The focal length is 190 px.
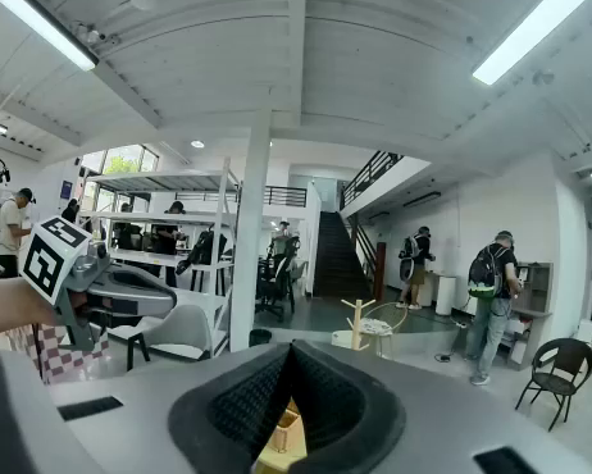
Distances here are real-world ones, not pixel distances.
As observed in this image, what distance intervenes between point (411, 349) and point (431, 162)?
8.604 feet

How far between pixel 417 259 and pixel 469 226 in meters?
1.170

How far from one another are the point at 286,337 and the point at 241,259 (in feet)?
3.511

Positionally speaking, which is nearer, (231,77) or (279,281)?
(231,77)

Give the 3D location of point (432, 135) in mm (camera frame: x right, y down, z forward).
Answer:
(1823, -1384, 2123)

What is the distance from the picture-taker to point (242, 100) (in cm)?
195.8

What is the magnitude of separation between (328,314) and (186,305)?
87.36 inches

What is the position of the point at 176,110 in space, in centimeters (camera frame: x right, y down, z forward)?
(-154.6, -165.5, 203.3)

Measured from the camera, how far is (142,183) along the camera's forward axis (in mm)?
1942

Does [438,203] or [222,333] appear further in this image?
[438,203]

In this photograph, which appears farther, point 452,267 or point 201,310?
point 452,267

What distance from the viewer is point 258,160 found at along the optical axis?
2.142 metres

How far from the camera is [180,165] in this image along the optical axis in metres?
7.219

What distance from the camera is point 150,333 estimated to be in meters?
0.992

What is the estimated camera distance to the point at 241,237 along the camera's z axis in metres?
2.067

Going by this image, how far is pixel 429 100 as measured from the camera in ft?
5.172

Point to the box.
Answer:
(285, 433)

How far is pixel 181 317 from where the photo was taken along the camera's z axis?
3.679ft
